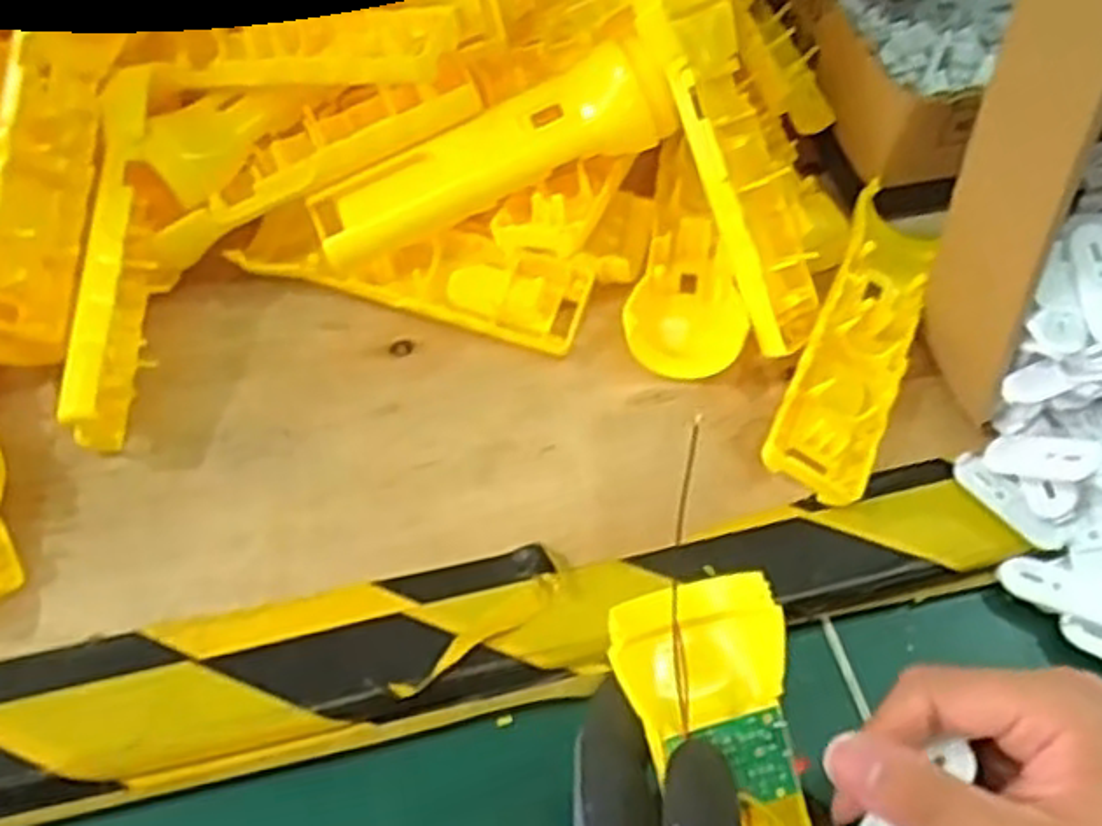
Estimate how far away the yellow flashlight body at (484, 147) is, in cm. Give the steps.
Edges: (322, 249), (662, 78)
Real size ~ 16.6 cm
Apparent size = sqrt((662 - 322)**2 + (249 - 78)**2) = 381 px
Focal length ~ 1050 px
Distance from the camera = focal length * real size / apparent size = 1050 * 16.6 / 381 = 45.7 cm
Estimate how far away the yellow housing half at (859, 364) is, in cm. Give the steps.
Edges: (878, 184), (768, 470)
Real size ~ 13.1 cm
Apparent size = sqrt((878 - 768)**2 + (470 - 184)**2) = 306 px
Distance from the camera = focal length * real size / apparent size = 1050 * 13.1 / 306 = 45.0 cm
